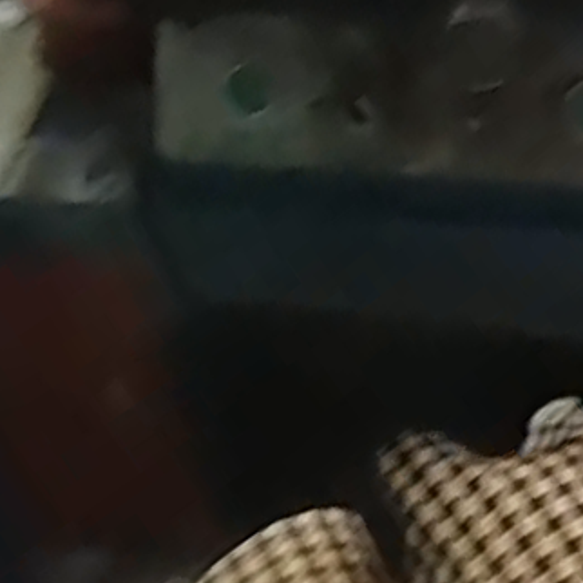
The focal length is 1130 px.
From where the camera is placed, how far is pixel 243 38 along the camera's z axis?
604 mm

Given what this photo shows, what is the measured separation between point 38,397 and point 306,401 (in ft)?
0.570

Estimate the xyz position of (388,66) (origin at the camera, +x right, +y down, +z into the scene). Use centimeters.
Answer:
(5.1, -11.6, 59.7)

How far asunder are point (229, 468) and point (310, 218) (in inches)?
7.38

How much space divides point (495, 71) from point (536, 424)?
17.2 cm

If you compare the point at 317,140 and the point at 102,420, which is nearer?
the point at 317,140

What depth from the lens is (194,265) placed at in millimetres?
684

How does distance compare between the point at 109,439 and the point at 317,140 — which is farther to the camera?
the point at 109,439

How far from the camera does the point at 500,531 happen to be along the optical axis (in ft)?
1.442

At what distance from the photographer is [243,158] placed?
0.630m

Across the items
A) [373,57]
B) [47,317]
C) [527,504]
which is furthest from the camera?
[47,317]

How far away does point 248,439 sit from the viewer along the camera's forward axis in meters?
0.727

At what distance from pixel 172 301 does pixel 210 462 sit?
0.115 meters

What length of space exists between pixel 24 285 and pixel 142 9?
0.188 metres

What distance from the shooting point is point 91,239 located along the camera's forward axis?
67.5cm

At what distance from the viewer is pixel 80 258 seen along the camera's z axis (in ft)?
2.235

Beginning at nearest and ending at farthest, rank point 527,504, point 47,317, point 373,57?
point 527,504
point 373,57
point 47,317

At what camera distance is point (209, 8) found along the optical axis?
1.968ft

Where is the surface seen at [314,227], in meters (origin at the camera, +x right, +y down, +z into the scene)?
(0.013, -0.036, 0.650)

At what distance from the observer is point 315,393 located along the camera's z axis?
70.7cm

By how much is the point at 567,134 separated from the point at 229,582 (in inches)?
12.04

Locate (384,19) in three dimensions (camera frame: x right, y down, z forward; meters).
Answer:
(0.048, -0.139, 0.593)

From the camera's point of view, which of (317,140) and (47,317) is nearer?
(317,140)
